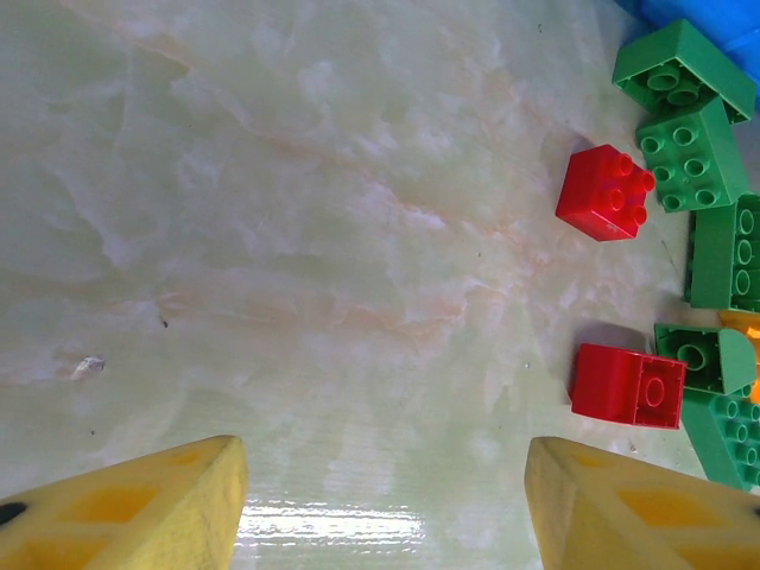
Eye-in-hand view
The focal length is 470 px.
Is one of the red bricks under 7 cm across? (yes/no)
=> Yes.
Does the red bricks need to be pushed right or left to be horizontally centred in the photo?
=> left
